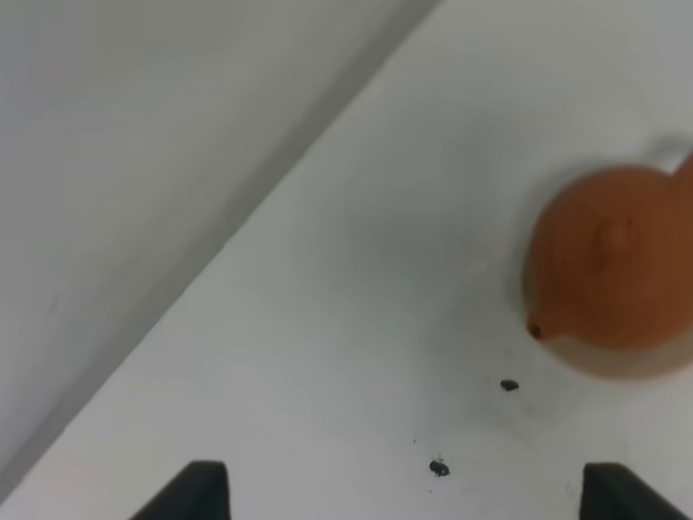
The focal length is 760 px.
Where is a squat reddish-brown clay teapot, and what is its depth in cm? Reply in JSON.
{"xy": [626, 258], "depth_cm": 33.0}
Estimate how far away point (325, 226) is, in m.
0.481
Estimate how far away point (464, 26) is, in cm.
47.4
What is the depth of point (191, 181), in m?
0.509
